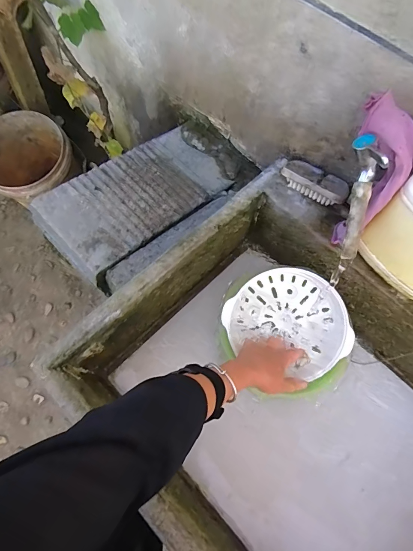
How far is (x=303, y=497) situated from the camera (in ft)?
1.903

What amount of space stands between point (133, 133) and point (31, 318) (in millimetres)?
824

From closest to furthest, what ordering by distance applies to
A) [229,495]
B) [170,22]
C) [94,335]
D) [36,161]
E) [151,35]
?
1. [94,335]
2. [229,495]
3. [170,22]
4. [151,35]
5. [36,161]

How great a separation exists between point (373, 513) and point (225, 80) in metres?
0.837

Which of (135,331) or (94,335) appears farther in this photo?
(135,331)

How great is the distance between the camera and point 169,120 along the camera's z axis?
920 mm

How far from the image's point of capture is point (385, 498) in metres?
0.578

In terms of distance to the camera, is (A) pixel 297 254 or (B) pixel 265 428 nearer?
(B) pixel 265 428

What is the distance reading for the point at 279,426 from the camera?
23.63 inches

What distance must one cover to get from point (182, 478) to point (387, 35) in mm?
687

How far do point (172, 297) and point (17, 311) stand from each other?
39.12 inches

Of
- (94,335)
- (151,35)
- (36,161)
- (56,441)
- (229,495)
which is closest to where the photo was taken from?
(56,441)

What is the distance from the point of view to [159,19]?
654 mm

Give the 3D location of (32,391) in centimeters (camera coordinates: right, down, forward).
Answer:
(-64.2, 43.0, 121.2)

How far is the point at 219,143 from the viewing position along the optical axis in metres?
0.804

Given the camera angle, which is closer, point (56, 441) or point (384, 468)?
point (56, 441)

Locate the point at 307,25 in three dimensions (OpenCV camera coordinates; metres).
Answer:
(0.136, -0.337, 0.441)

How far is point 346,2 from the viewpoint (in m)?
0.385

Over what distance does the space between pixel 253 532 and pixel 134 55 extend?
41.76 inches

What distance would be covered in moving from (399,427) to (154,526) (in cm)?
47.6

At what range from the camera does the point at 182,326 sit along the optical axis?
2.243 feet

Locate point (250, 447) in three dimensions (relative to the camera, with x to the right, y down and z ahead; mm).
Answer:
(79, 309, 588)

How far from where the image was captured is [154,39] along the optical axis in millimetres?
715
